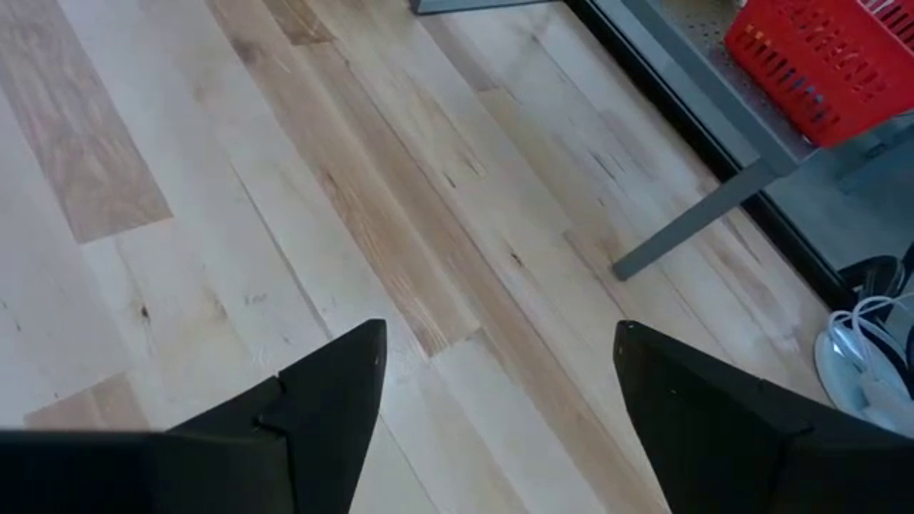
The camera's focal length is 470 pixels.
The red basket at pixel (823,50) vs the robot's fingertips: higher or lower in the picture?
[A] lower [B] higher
[B]

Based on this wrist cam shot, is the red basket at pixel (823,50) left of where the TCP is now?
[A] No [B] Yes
[A]

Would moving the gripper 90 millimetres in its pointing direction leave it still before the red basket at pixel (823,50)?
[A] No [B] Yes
[B]

